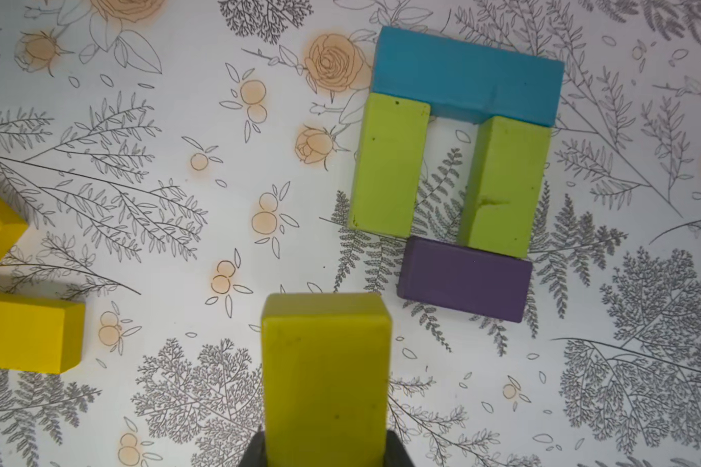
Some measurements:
Is the purple block at column 464, row 280 or the teal block at column 466, row 81 the larger object?
Answer: teal block
How wide should I open the fingers to get around the purple block at column 464, row 280 (m)? No need to be exact.
Answer: 0.03
Is the teal block at column 466, row 81 nearer the camera than the olive-green building block at column 326, row 369, or is it the reverse?
Answer: olive-green building block
